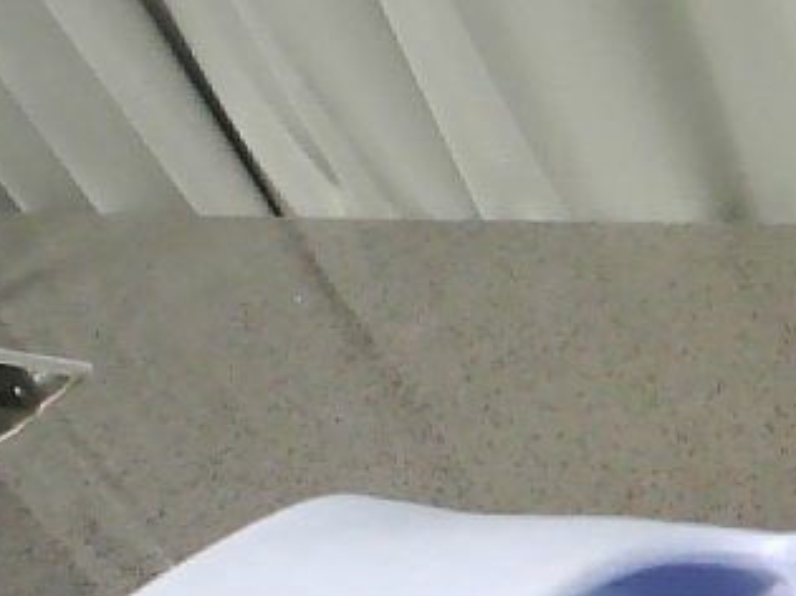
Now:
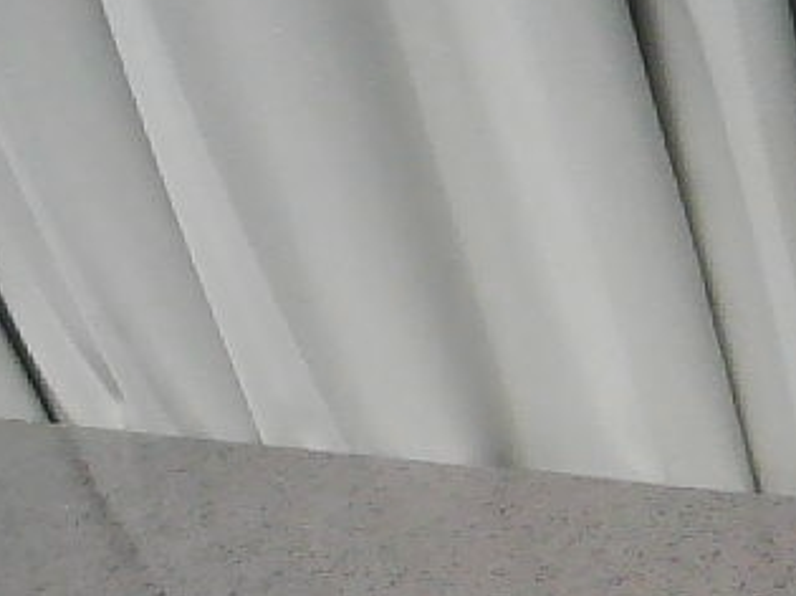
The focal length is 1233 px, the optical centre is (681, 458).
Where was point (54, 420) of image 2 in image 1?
[279, 214]
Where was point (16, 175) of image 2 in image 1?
out of view
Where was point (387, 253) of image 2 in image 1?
out of view
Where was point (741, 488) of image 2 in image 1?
out of view
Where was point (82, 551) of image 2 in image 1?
[318, 343]
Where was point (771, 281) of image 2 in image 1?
out of view
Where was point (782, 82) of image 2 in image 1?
out of view
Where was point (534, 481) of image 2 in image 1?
[771, 234]
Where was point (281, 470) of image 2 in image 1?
[503, 246]
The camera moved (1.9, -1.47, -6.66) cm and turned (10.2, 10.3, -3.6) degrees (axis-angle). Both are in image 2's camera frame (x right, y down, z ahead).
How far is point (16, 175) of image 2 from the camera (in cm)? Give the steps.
Match in image 1: out of view, so can't triangulate
Estimated depth ≈ 77.4 cm
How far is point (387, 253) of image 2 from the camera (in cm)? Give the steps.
Match in image 1: out of view, so can't triangulate
Estimated depth ≈ 70.1 cm
